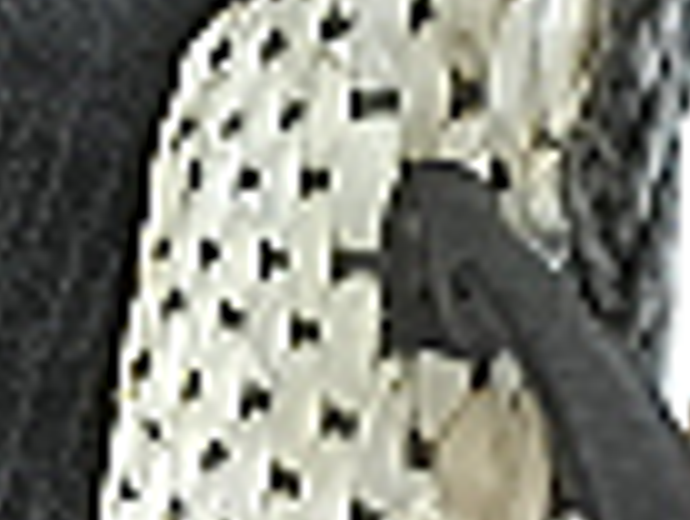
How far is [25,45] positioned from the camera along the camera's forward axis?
296 mm

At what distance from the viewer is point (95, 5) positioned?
0.306 m

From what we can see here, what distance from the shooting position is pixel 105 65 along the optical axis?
30.7 cm

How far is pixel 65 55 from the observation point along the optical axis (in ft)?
0.989

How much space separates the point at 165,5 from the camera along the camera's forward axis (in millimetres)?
317

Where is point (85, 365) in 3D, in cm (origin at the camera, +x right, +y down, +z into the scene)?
(-8.5, 3.5, 30.2)

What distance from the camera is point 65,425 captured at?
299 mm

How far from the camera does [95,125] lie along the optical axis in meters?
0.306

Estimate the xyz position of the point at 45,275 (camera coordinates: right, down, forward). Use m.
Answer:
(-0.096, 0.005, 0.297)

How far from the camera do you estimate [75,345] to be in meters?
0.301

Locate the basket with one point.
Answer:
(335, 455)
